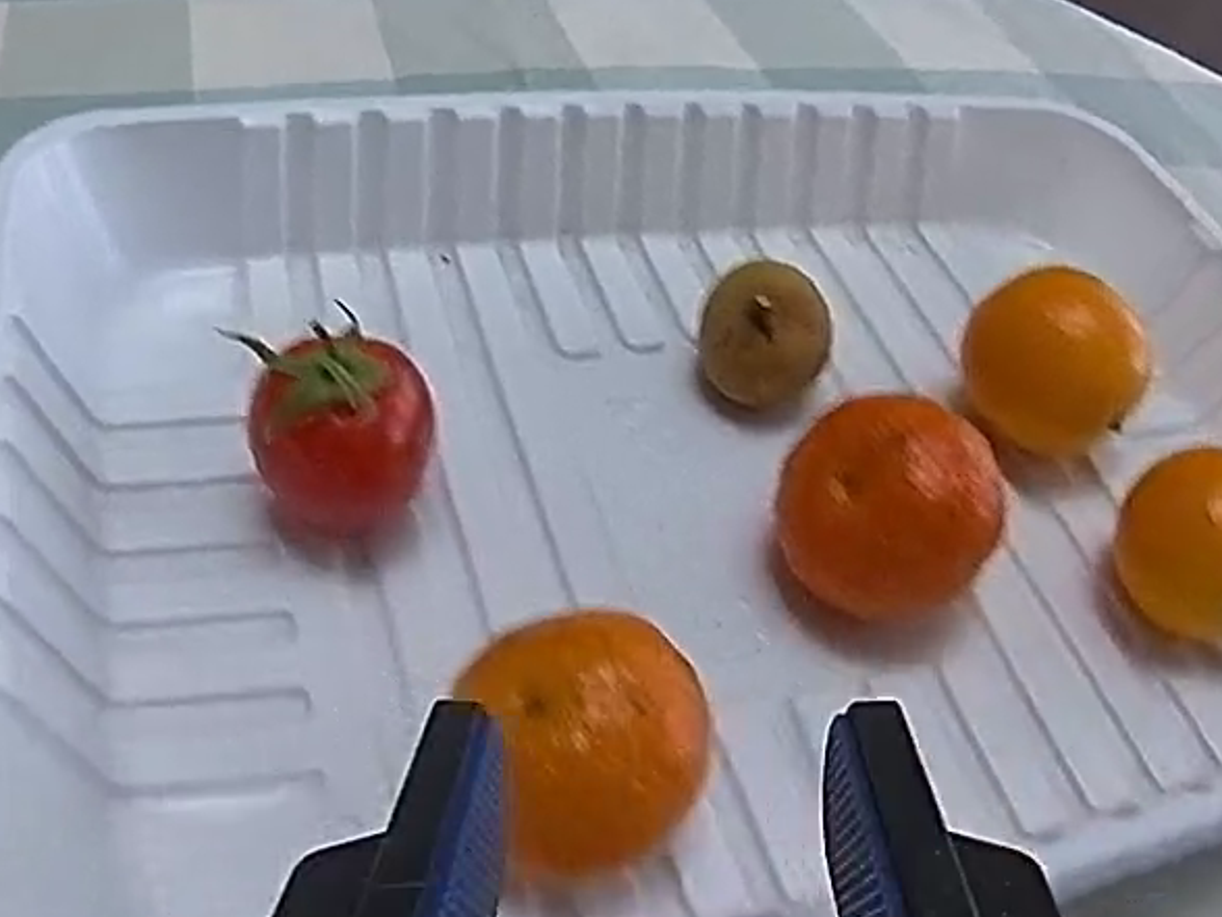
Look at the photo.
### Is the x-value of the tomato @ x=341, y=433 larger than that of the small brown fruit @ x=761, y=335 in the image?
no

### Which way, left or right, should the view swing so the shot moves off the small brown fruit @ x=761, y=335 and onto the tomato @ x=341, y=433?
left

### With x increasing rightward, is the step dx from the image centre to the white ribbed tray @ x=123, y=169 positive?
no

### Would panning the wrist camera slightly right bring the white ribbed tray @ x=123, y=169 nearer the image centre?
no

